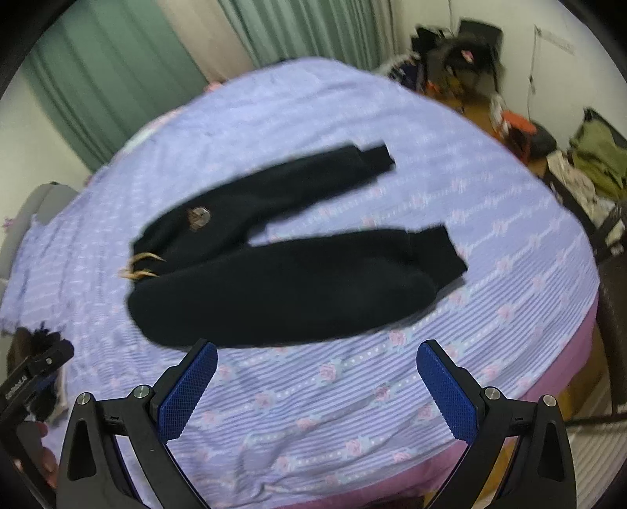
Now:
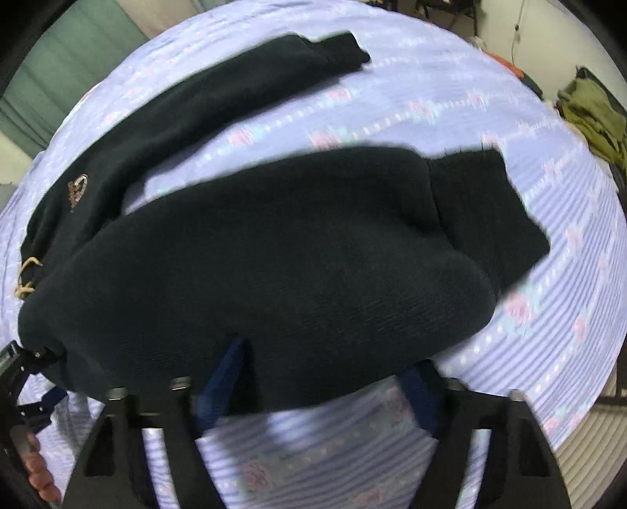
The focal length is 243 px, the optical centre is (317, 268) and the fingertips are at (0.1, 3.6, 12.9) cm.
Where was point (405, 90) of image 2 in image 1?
[412, 187]
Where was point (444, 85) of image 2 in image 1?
[437, 180]
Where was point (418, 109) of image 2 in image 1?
[417, 200]
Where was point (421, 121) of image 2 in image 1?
[416, 208]
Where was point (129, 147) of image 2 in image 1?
[250, 202]
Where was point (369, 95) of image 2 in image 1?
[392, 192]
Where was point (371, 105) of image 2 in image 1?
[392, 198]
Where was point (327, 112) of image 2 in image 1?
[369, 203]
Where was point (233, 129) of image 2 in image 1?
[321, 205]
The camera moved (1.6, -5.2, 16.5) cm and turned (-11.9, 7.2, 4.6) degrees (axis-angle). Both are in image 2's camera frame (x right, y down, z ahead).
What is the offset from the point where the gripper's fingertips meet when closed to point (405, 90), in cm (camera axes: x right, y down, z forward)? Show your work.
In image 1: (412, 187)
Lens distortion: too large to triangulate
Depth ≈ 15.7 cm
Right of the camera ≈ 7.5 cm
Down from the camera ≈ -15.4 cm
Offset = (right, down, depth) − fingertips = (7.5, -15.4, 15.7) − (0.1, 3.6, 12.9) = (7.4, -19.0, 2.8) cm
Between the fingers? no
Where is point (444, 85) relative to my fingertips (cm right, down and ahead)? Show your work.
In image 1: (437, 180)
Lens distortion: too large to triangulate
Depth ≈ 15.9 cm
Right of the camera ≈ 12.2 cm
Down from the camera ≈ -17.7 cm
Offset = (right, down, depth) − fingertips = (12.2, -17.7, 15.9) − (0.1, 3.6, 12.9) = (12.1, -21.3, 3.0) cm
Between the fingers? no
